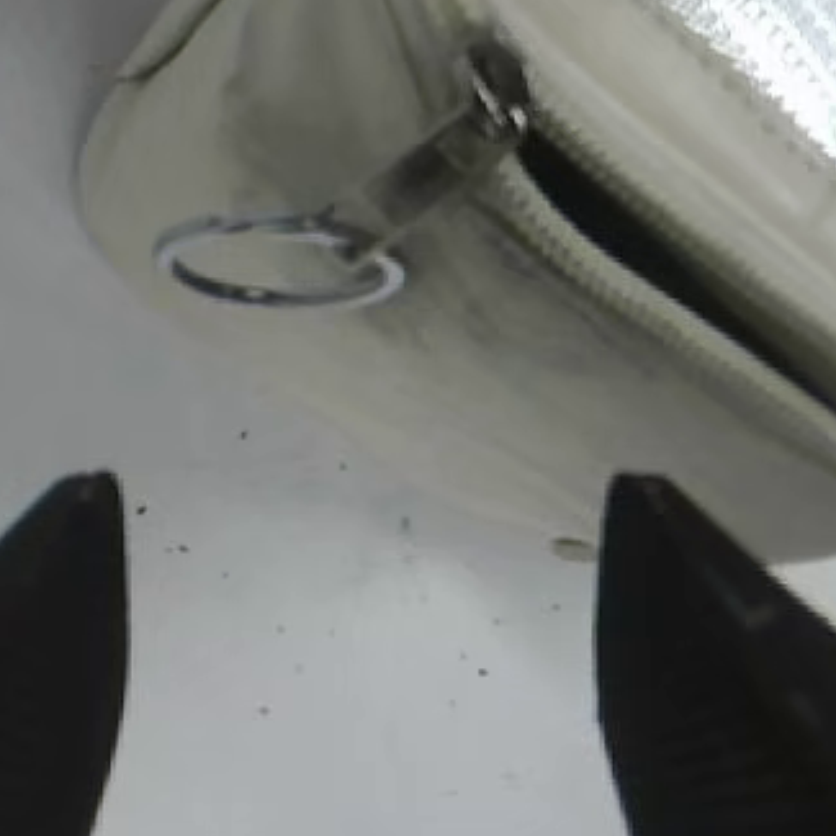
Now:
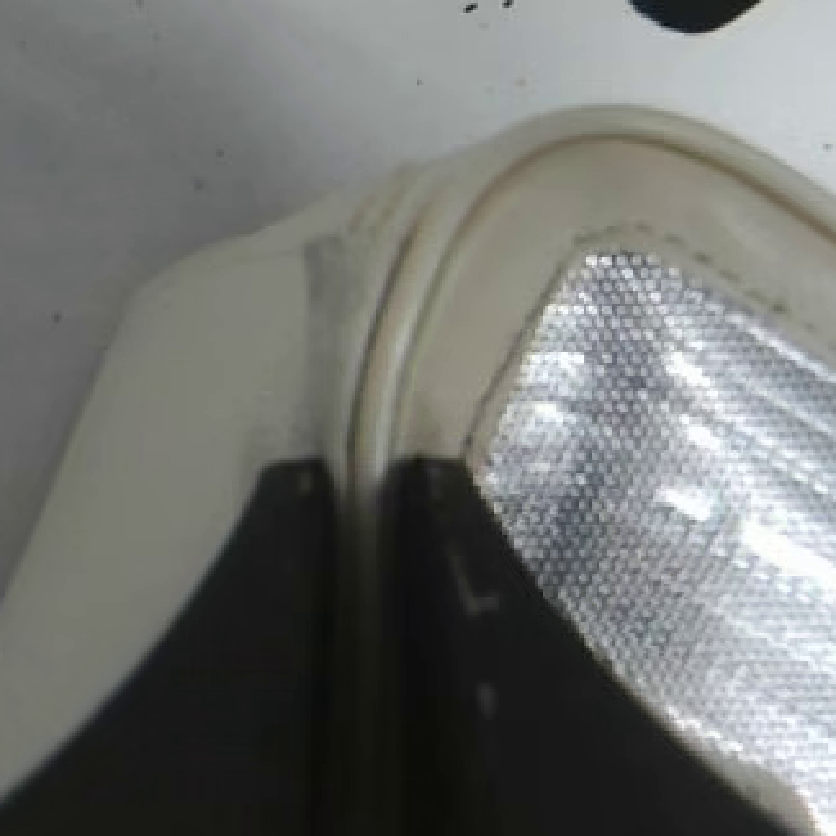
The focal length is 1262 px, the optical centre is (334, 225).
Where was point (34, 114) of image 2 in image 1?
out of view
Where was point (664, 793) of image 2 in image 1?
on the gripper
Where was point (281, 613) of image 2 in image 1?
on the gripper
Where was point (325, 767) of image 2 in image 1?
on the gripper
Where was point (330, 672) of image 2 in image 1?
on the gripper
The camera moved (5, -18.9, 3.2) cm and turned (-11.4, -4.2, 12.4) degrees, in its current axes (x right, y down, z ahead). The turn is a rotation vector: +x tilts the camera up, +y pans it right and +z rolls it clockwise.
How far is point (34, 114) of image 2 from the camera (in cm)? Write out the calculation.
In image 1: out of view, so can't triangulate
Depth by eye ≈ 24.3 cm
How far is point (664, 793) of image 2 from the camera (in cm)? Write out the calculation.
In image 1: it moves with the camera, so can't triangulate
Depth by eye ≈ 7.0 cm
